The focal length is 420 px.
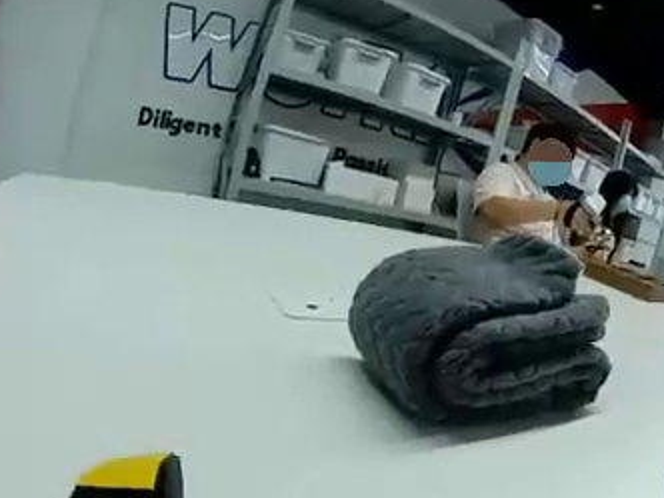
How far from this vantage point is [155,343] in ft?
0.87

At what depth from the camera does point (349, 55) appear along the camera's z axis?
199.9 cm

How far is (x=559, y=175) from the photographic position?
64.84 inches

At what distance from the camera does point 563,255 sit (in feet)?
0.89

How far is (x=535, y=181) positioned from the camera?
165.9cm

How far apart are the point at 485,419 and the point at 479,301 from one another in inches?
3.43

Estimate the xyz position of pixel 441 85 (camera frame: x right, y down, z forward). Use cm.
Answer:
(58.9, -95.1, 224.6)

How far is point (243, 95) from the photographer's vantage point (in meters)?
2.44

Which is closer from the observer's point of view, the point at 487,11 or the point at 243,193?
the point at 243,193

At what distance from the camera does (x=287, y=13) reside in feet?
5.90

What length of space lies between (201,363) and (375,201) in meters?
2.35

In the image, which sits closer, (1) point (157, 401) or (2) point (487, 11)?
(1) point (157, 401)

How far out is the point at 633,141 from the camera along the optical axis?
3.82 meters

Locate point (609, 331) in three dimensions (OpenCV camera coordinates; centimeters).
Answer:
(42.3, 12.6, 54.2)

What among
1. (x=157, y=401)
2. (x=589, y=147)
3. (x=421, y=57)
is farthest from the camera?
(x=589, y=147)

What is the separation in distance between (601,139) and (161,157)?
352.1 centimetres

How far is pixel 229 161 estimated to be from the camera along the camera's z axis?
2.42m

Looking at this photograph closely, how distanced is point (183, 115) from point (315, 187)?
937 mm

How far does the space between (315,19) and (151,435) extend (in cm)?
272.5

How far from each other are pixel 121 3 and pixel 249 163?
4.323 ft

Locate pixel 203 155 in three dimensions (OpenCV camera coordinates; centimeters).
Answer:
(-80.6, -56.9, 247.3)

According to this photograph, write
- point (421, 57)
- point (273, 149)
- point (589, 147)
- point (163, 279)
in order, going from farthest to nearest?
1. point (589, 147)
2. point (421, 57)
3. point (273, 149)
4. point (163, 279)

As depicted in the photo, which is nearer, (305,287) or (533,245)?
(533,245)
